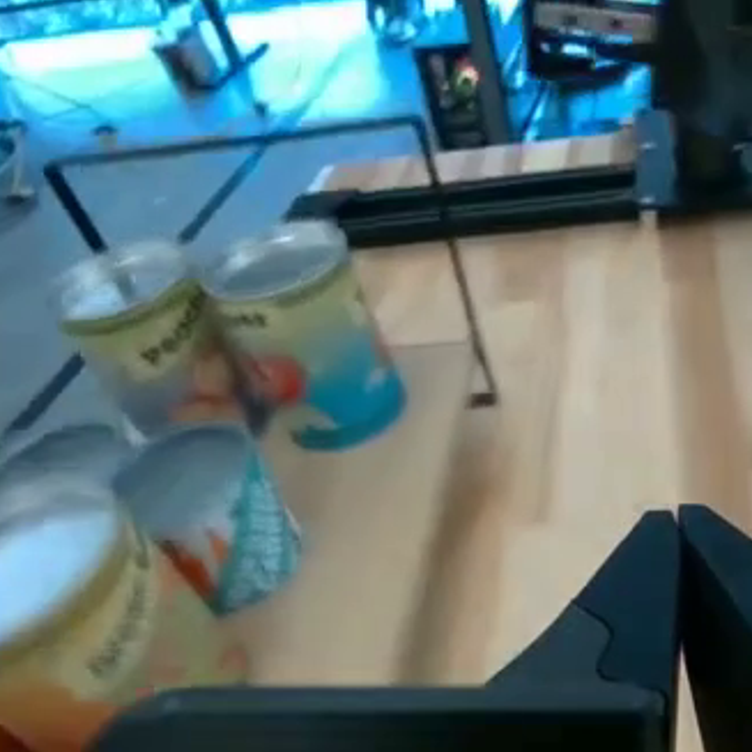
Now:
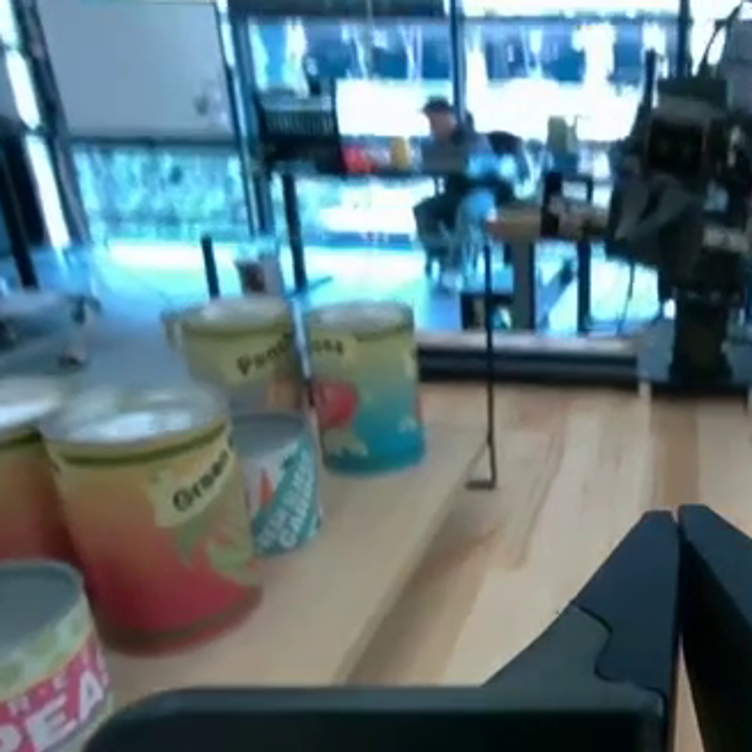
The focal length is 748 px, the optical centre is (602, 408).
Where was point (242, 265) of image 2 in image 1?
[162, 49]
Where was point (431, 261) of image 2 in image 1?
[373, 8]
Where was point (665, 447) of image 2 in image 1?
[684, 297]
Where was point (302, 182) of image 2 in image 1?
out of view
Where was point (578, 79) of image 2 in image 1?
out of view
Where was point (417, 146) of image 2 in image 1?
out of view
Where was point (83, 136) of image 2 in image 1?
out of view
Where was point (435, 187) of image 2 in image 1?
out of view
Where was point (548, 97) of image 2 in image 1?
out of view
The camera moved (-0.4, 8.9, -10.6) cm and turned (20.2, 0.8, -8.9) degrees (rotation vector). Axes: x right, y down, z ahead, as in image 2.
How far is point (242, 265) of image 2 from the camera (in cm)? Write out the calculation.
Same point in image 1: (162, 49)
Lens distortion: small
With the camera's turn undone = (162, 49) rotated by (-20.2, -0.8, 8.9) degrees = (232, 279)
Shift in y = 279 − 265 = 14 px
Pixels from centre = 279 − 408 = -129 px
Depth = (focal length × move down − pixels from centre × move ahead) / shift = (748 × 8.9 − (-129) × (-10.6)) / 14 = (6657.2 − 1367.4) / 14 = 5289.8 / 14 = 377.8 cm
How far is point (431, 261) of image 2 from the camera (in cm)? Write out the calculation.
Same point in image 1: (373, 8)
Lens distortion: small
With the camera's turn undone = (373, 8) rotated by (-20.2, -0.8, 8.9) degrees = (427, 275)
Shift in y = 275 − 261 = 14 px
Pixels from centre = 275 − 408 = -133 px
Depth = (focal length × move down − pixels from centre × move ahead) / shift = (748 × 8.9 − (-133) × (-10.6)) / 14 = (6657.2 − 1409.8) / 14 = 5247.4 / 14 = 374.8 cm
